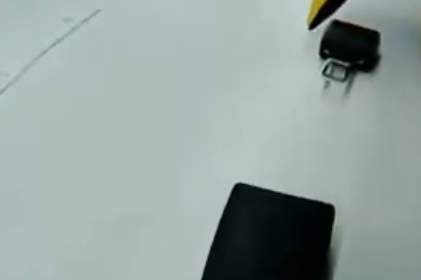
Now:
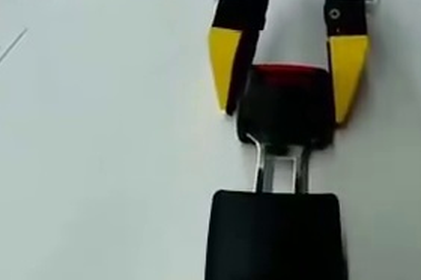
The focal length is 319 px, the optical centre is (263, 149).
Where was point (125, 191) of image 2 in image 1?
[162, 164]
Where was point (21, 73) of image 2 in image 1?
[91, 45]
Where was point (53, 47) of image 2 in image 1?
[124, 30]
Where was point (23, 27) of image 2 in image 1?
[99, 5]
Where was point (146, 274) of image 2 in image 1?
[162, 235]
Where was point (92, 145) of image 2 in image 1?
[143, 120]
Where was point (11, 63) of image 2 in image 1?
[82, 34]
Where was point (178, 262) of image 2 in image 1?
[192, 231]
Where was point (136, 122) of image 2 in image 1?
[186, 110]
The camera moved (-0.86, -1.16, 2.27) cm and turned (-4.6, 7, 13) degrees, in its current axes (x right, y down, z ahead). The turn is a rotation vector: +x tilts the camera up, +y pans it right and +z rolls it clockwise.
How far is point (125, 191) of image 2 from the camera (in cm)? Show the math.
In image 1: (162, 164)
Lens distortion: too large to triangulate
Estimated depth ~ 15.6 cm
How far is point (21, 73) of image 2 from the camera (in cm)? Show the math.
In image 1: (91, 45)
Lens distortion: too large to triangulate
Estimated depth ~ 22.5 cm
